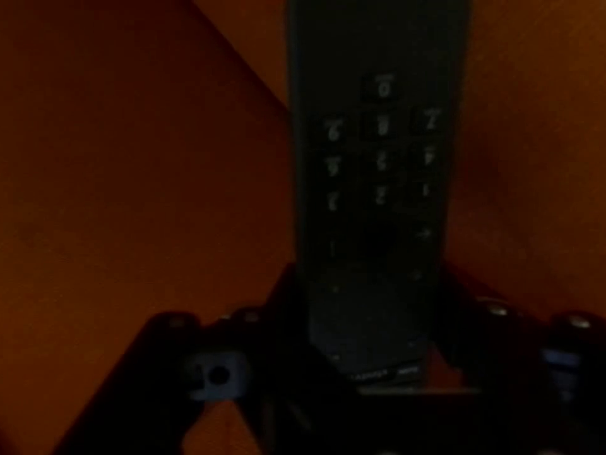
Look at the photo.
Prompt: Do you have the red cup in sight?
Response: nope

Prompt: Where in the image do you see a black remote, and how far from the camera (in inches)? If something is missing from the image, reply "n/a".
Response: x=374, y=158, 4.8 inches

